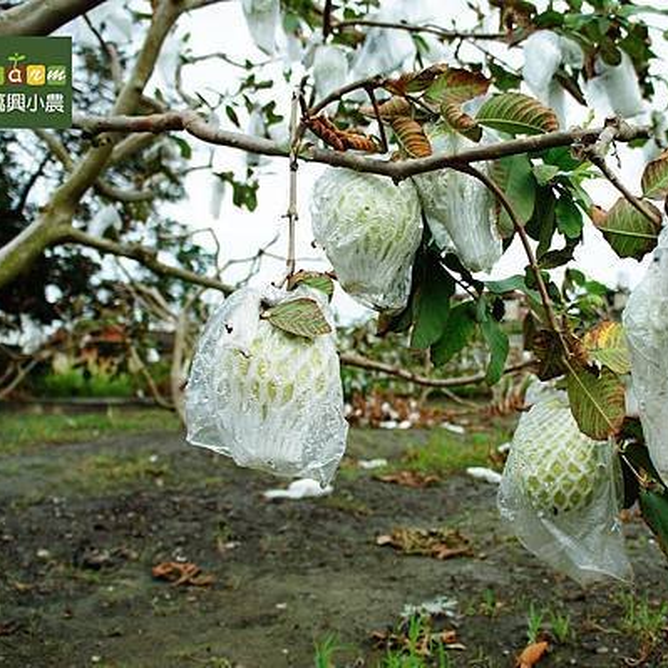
Query: What is the longest dimension of the guava fruit at (369, 233)? Answer in millimetres.
Result: about 116 millimeters
Query: Grasp planning: width of the guava fruit at (369, 233)? Answer in millimetres.
Result: about 79 millimeters
Query: So how far away from us is the guava fruit at (369, 233) in this picture? Answer in millimetres.
Result: about 1085 millimeters
